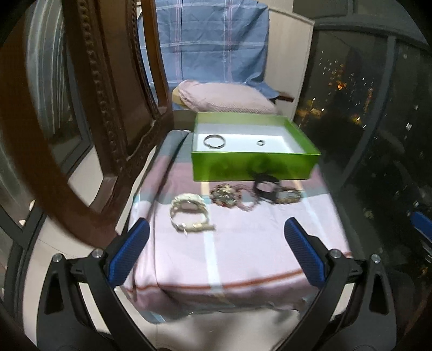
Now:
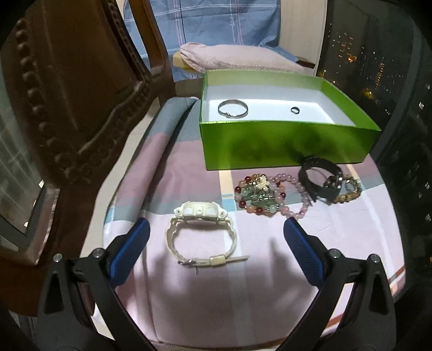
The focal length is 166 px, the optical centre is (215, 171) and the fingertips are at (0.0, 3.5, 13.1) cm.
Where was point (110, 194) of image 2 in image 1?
[136, 188]
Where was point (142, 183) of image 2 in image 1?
[155, 184]
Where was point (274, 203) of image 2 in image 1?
[233, 200]
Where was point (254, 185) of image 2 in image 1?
[221, 189]
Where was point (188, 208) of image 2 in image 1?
[182, 196]
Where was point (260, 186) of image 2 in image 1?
[225, 190]
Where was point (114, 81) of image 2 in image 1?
[141, 120]
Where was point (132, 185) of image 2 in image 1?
[150, 184]
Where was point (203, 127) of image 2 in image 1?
[193, 154]
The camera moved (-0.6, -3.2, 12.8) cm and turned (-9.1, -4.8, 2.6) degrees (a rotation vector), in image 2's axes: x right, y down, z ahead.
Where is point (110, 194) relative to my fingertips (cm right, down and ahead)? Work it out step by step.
Match in image 1: (136, 188)
Lens distortion: too large to triangulate
Depth ≈ 13.7 cm
Right of the camera ≈ -10.2 cm
Down from the camera ≈ 2.2 cm
From the fingertips = (right, down, depth) - fingertips = (-10.2, 2.2, 13.7) - (0.0, 3.5, 13.1) = (-10.2, -1.3, 0.6) cm
Would closing now pinch that exact spot? no
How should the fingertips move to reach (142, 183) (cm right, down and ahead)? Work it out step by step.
Match in image 1: (155, 184)
Lens distortion: small
With the camera's turn undone = (155, 184) rotated by (9.1, 4.8, -2.6) degrees = (170, 160)
Disparity in x = 170 - 142 = 28 px
Pixels from centre = 170 - 215 = -45 px
Depth = (focal length × move right - pixels from centre × move ahead) / disparity = (166 × (-0.6) - (-45) × 12.8) / 28 = (-99.6 - (-576)) / 28 = 476.4 / 28 = 17.0 cm
Right of the camera ≈ -8.1 cm
Down from the camera ≈ 1.4 cm
From the fingertips = (right, down, depth) - fingertips = (-8.1, 1.4, 17.0) - (0.0, 3.5, 13.1) = (-8.1, -2.1, 3.9) cm
Would closing now pinch that exact spot? no
